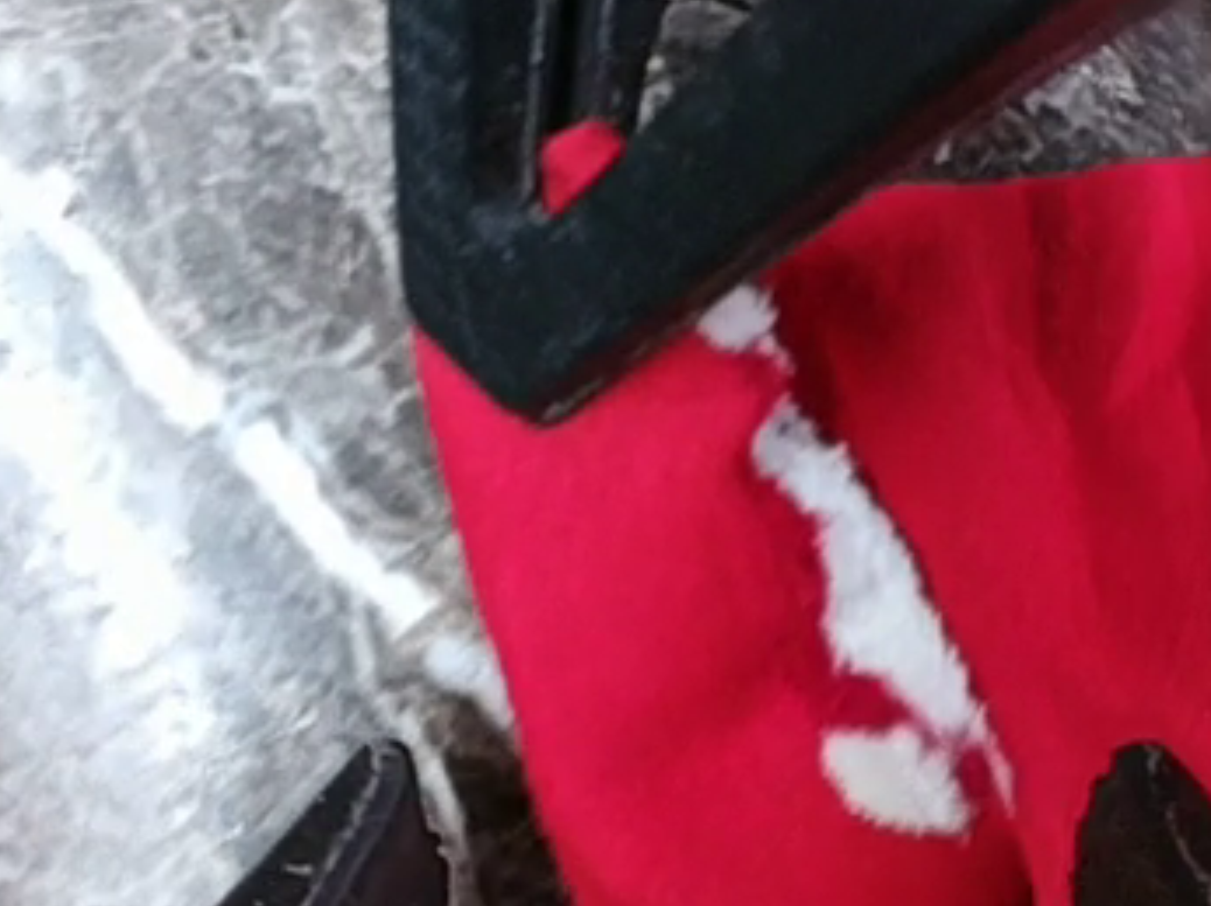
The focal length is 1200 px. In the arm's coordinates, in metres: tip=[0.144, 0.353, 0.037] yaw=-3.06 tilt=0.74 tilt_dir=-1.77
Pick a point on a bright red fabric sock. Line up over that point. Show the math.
Bright red fabric sock: at (887, 428)
Where the gripper would land: (744, 738)
Error right in the picture ≈ 0.019 m
Error up in the picture ≈ 0.024 m
Picture right, in the arm's axes = (cos(yaw), sin(yaw)) = (cos(-3.06), sin(-3.06)) = (-0.997, -0.082)
Picture up, in the arm's axes = (-sin(yaw), cos(yaw)) = (0.082, -0.997)
Move = error right · picture right + error up · picture up = 0.019 · (-0.997, -0.082) + 0.024 · (0.082, -0.997) = (-0.017, -0.025) m
Target = tip + move = (0.144, 0.353) + (-0.017, -0.025) = (0.127, 0.328) m
Distance to move = √((-0.017)² + (-0.025)²) = 0.030 m
Lined up before the move (within 0.02 m)? 0.030 ≥ 0.02, so no
